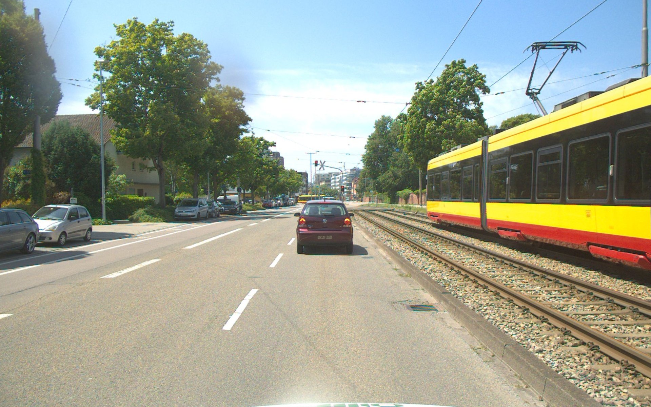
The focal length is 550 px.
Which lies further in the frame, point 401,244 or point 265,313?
point 401,244

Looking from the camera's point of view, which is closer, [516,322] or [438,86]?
[516,322]

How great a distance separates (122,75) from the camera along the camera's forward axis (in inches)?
1613

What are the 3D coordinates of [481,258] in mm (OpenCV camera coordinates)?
(3941, 1451, 14283)

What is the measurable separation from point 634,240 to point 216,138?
4824cm

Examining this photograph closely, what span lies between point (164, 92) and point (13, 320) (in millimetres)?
41382

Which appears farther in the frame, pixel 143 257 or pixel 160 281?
pixel 143 257

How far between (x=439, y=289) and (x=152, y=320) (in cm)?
441

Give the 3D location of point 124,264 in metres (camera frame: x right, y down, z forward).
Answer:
(-4.98, 1.47, 13.21)

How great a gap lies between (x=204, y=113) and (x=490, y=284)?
38584mm

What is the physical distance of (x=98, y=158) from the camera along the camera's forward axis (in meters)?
37.7

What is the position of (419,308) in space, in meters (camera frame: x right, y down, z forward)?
(1.31, 1.52, 8.10)

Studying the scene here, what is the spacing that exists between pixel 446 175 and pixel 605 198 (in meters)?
14.6

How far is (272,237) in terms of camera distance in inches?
857

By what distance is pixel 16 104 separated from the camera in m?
25.9

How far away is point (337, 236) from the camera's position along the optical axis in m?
14.8

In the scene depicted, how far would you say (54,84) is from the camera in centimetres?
2810

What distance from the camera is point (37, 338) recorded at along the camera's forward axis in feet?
19.5

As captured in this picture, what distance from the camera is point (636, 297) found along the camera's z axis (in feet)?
26.9

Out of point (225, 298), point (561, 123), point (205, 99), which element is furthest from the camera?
point (205, 99)

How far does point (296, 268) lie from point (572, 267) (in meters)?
6.02

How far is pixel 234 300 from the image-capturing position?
8.38m

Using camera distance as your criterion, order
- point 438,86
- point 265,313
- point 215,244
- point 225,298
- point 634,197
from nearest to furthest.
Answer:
point 265,313 < point 225,298 < point 634,197 < point 215,244 < point 438,86
